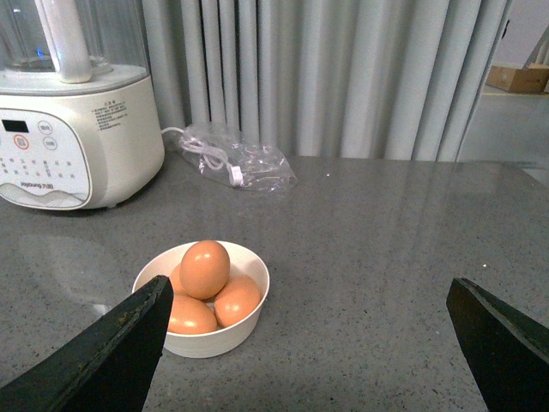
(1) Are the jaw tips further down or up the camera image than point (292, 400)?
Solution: In the camera image, the jaw tips appear further up.
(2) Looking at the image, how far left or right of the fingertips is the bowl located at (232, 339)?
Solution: That's 4.3cm to the left.
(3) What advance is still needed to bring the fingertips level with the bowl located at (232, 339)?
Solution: I'd say 11.0cm.
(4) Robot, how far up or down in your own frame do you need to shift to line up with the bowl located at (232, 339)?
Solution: Around 15.8cm down, I think.
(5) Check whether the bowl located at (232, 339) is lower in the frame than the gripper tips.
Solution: Yes.
